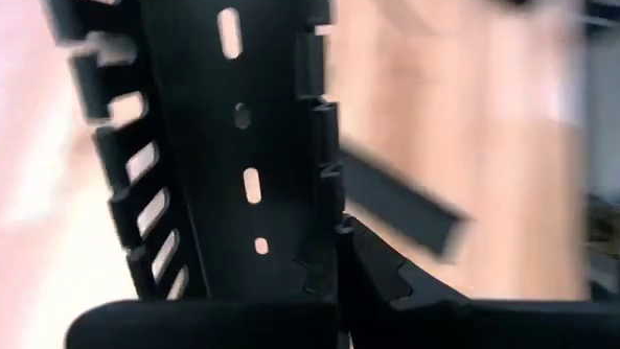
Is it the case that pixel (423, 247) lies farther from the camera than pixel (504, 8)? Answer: nope
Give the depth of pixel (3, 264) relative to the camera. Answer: 255 mm
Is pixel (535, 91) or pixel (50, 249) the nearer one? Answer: pixel (50, 249)
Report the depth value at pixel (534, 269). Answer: 346 mm
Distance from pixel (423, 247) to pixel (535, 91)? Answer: 240 mm
